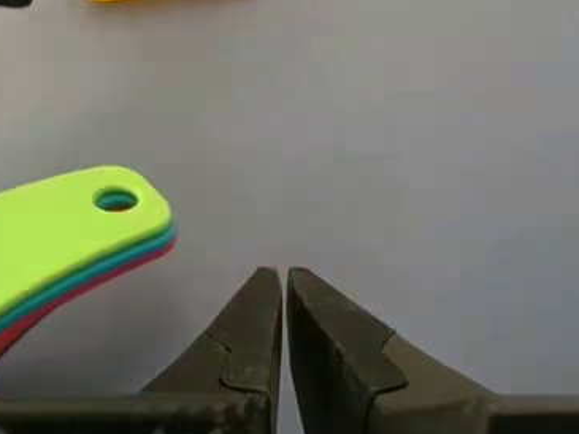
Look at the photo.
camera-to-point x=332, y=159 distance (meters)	0.204
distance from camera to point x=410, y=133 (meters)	0.210
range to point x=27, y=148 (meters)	0.220
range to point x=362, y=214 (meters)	0.186
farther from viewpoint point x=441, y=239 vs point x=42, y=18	point x=42, y=18
